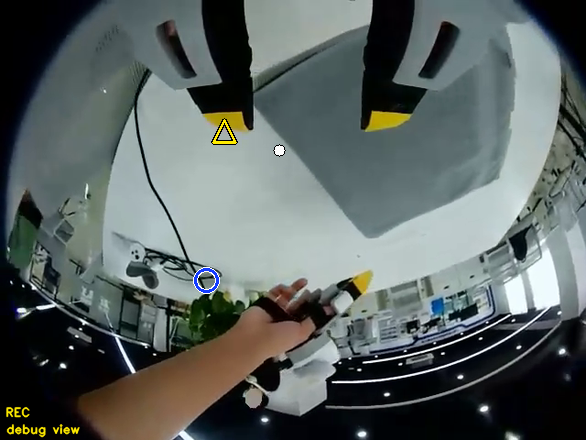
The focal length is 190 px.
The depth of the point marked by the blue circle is 72.5 centimeters.
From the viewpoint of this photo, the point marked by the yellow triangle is 20.9 centimeters away.
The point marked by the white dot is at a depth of 24.0 centimeters.
